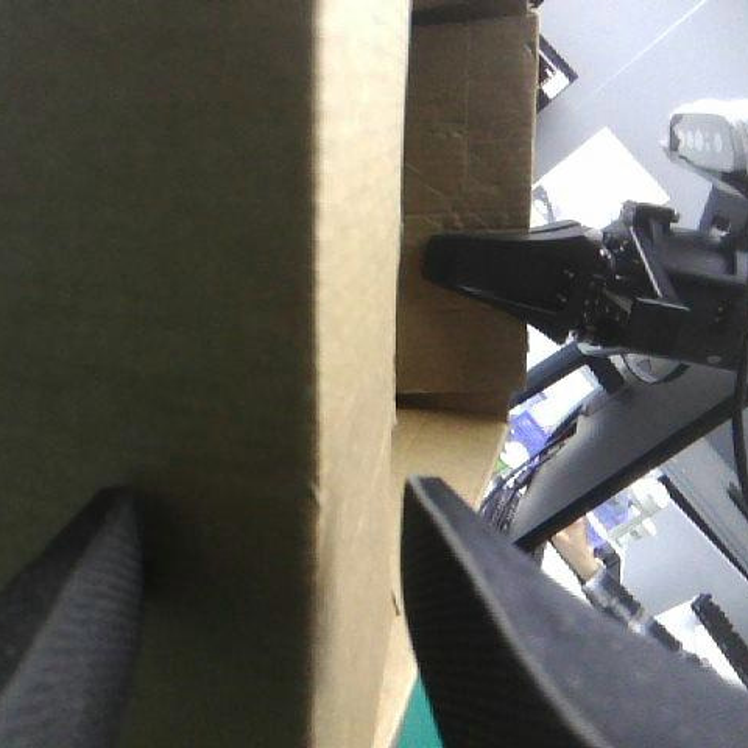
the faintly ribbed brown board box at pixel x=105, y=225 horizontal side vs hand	left
